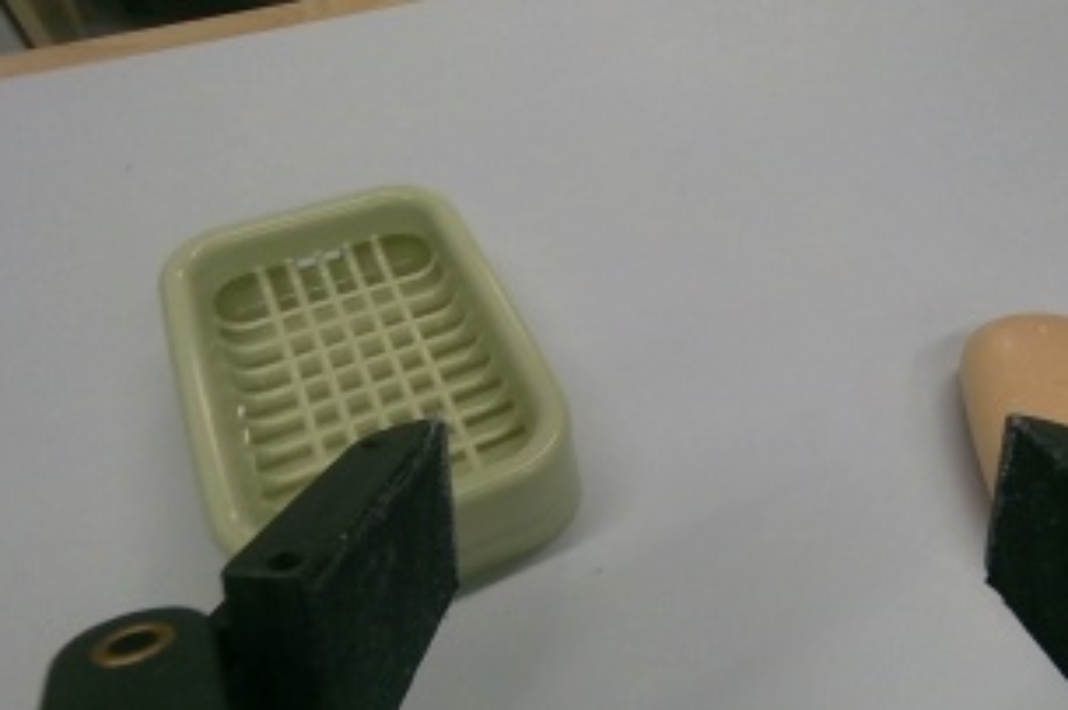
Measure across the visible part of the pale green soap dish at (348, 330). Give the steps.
Actual span ≈ 8.5 cm
Edge pixels: (189, 435), (541, 355)
Apparent span = √((541 - 189)² + (435 - 355)²) = 361 px
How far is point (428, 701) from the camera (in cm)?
17.3
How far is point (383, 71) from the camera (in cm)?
34.0
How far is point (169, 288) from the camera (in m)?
0.207
